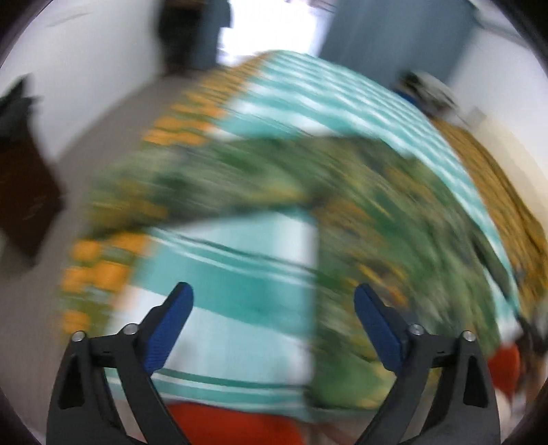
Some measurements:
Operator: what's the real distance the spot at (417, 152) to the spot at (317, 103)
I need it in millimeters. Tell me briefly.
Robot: approx 401 mm
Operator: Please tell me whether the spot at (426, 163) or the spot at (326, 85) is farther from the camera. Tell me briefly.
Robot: The spot at (326, 85) is more distant.
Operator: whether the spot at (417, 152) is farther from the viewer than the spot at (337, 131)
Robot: Yes
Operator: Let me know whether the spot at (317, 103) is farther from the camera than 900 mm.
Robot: No
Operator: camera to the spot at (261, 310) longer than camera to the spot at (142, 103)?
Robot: No
